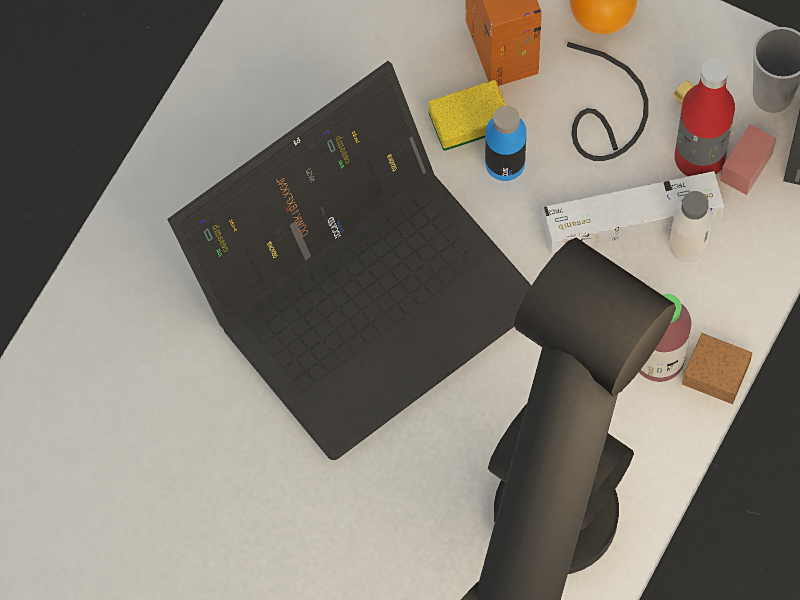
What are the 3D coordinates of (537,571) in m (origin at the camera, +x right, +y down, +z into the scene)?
(0.133, 0.263, 2.837)

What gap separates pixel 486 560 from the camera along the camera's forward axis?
2.872m

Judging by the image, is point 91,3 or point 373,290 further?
point 91,3

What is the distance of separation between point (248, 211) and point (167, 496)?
336mm

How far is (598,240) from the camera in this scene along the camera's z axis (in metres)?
3.418

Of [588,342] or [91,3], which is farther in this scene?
[91,3]

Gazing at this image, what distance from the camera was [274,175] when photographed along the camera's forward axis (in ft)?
10.827

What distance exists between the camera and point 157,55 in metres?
4.382

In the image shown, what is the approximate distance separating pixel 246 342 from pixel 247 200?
18.1 cm

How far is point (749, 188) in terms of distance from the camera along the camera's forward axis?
3.438 metres

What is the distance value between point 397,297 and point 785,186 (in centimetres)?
47.8

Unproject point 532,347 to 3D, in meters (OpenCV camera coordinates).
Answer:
(0.153, 0.055, 3.383)

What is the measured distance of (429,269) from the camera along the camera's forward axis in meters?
3.408

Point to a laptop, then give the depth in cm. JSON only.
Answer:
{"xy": [348, 266], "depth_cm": 341.1}

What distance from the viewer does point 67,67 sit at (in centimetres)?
437.8

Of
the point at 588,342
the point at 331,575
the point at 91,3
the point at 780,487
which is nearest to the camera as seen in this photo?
the point at 588,342

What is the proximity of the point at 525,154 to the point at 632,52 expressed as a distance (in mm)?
201

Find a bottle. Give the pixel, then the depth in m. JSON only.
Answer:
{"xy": [691, 227], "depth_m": 3.332}

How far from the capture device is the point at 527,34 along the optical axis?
340.4cm
